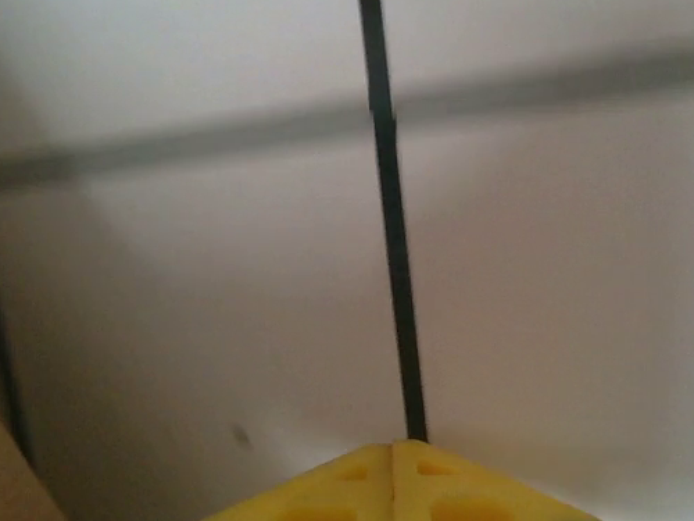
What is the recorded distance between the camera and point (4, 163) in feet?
0.406

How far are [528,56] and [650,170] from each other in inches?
0.99

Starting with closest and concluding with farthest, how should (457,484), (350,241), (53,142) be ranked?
(457,484)
(350,241)
(53,142)

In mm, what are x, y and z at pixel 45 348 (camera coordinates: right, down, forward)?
(-69, 20, 129)

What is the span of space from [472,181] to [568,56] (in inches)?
0.91

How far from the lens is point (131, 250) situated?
11.5 centimetres

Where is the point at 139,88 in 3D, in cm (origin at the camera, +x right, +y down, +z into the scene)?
(-4.0, -3.3, 10.8)

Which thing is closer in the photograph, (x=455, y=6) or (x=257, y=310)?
(x=455, y=6)

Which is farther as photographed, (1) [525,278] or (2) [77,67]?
(2) [77,67]

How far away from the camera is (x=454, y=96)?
8.7 cm

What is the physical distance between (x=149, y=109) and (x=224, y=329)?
45 millimetres

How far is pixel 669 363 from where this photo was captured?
8.1 centimetres

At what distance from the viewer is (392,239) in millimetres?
95

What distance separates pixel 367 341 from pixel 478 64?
0.050 metres

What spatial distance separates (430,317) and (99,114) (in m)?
0.077

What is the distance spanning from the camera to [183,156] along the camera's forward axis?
107 mm

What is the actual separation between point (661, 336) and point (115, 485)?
11.9 cm

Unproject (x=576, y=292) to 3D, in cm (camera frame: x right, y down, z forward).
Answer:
(3.7, 0.5, 8.5)

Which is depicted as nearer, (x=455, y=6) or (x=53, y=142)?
(x=455, y=6)

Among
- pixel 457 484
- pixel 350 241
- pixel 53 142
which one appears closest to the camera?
pixel 457 484

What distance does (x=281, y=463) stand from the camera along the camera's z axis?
110 millimetres

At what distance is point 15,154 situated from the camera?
0.122 meters

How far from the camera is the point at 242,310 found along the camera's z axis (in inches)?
4.24
